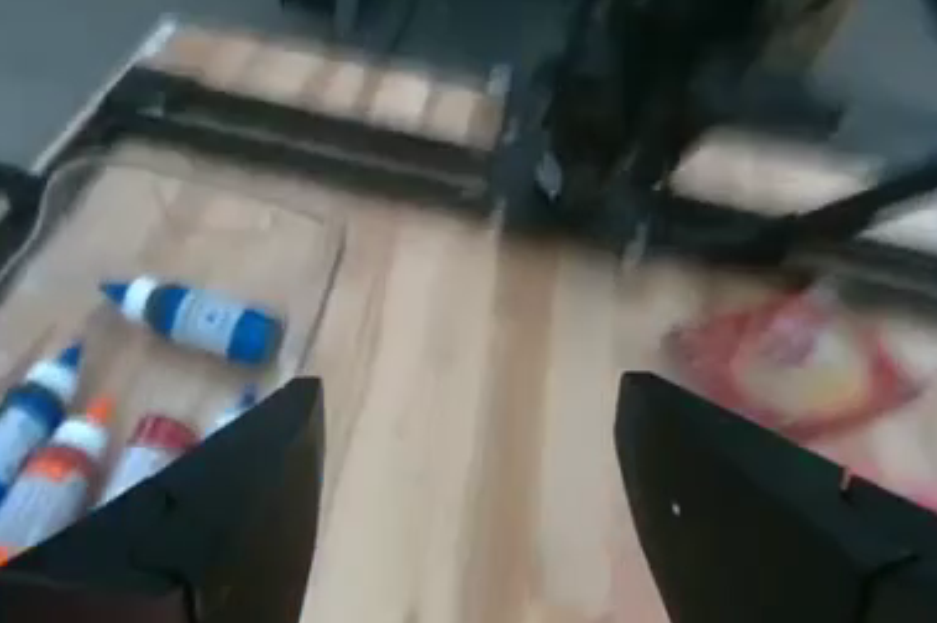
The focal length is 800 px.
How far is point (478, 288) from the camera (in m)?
0.59
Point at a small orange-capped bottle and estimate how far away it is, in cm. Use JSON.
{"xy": [53, 485], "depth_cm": 39.1}
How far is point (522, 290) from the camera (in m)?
0.59
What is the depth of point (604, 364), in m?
0.55
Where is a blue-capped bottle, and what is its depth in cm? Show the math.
Pixel: (201, 320)
Edge pixels: (102, 286), (278, 345)
Apparent size = √((278 − 102)² + (345 − 286)²) = 186 px
Real size ≈ 12.1 cm
Depth = focal length × real size / apparent size = 800 × 12.1 / 186 = 52.0 cm
